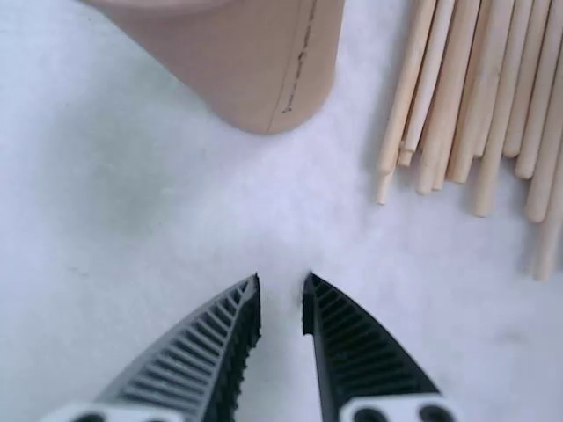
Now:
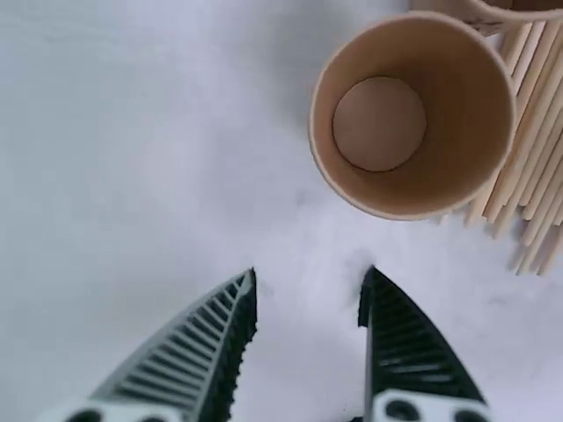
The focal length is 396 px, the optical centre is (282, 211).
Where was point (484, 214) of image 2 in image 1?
[448, 174]
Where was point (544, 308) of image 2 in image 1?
out of view
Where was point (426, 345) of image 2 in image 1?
on the gripper
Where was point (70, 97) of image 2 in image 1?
out of view
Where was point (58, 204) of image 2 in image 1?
out of view
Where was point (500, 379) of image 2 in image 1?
out of view
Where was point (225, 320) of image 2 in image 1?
on the gripper
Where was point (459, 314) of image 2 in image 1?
[445, 370]
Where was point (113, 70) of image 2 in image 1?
out of view
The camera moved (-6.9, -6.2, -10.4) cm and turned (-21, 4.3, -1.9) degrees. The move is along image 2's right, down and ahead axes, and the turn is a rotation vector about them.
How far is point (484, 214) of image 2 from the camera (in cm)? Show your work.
In image 1: (448, 174)
Lens distortion: small
Without the rotation = (448, 174) rotated by (21, -4.3, 1.9) degrees = (433, 24)
Parallax in y = 24 − 214 = -190 px
Pixels from centre = 24 − 211 = -187 px
Depth = (focal length × move down − pixels from centre × move ahead) / parallax = (396 × (-6.2) − (-187) × (-10.4)) / (-190) = (-2455.2 − 1944.8) / (-190) = -4400 / (-190) = 23.2 cm
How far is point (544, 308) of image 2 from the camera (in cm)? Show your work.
In image 1: out of view, so can't triangulate
Depth ≈ 24.4 cm
